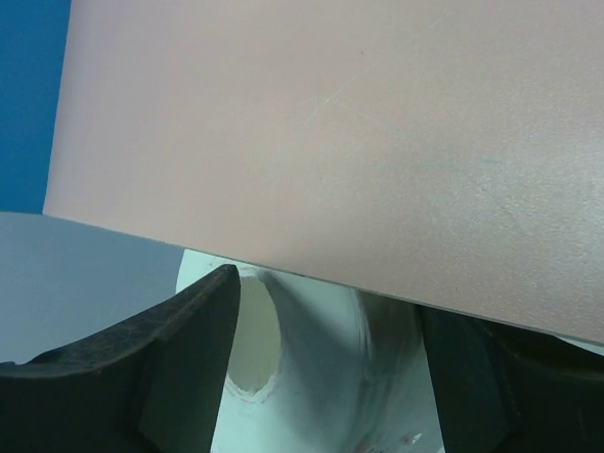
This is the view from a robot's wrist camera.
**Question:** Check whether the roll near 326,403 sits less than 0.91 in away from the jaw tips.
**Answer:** no

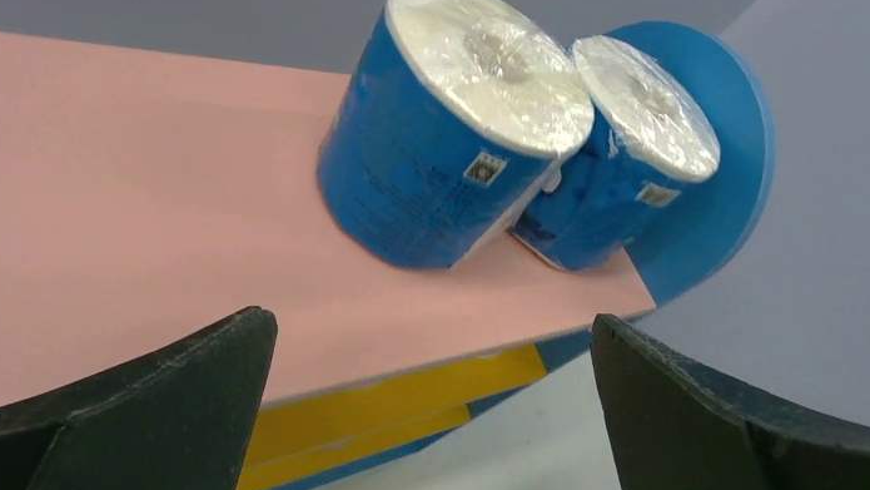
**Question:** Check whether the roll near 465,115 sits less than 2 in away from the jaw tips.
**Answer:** no

